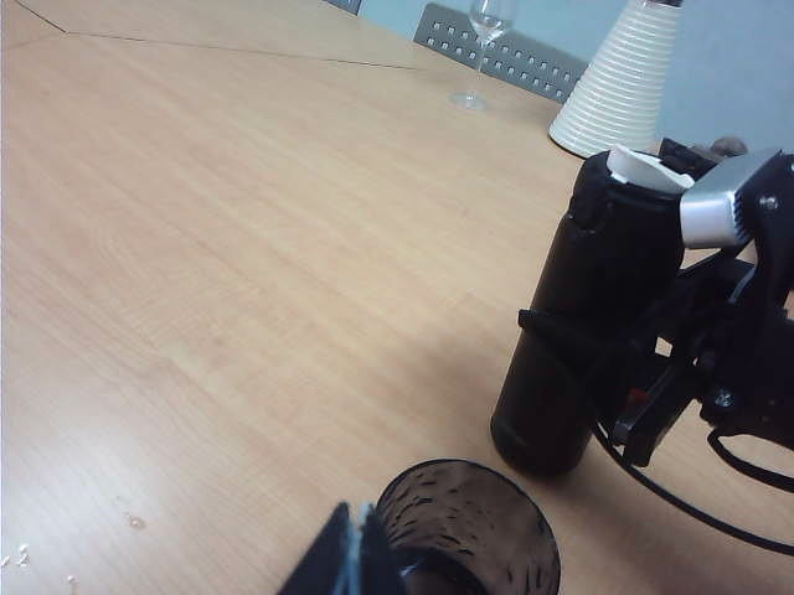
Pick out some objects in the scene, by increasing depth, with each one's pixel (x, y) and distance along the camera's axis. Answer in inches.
1. dark transparent cup: [453, 527]; 10.8 in
2. white ribbed cone: [617, 99]; 33.2 in

